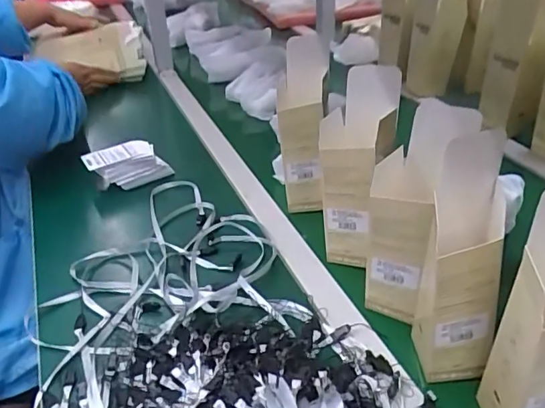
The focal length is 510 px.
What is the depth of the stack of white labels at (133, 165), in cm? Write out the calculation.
Edge pixels: (99, 188), (171, 167)
Physical size ≈ 12.0 cm
Apparent size = √((171 − 99)² + (188 − 167)²) = 75 px
Distance from the camera = focal length × physical size ÷ apparent size = 510 × 12.0 ÷ 75 = 81.6 cm
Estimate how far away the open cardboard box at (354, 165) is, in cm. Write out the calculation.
Edge pixels: (366, 64), (340, 264)
Physical size ≈ 24.0 cm
Apparent size = √((366 − 340)² + (264 − 64)²) = 202 px
Distance from the camera = focal length × physical size ÷ apparent size = 510 × 24.0 ÷ 202 = 60.6 cm
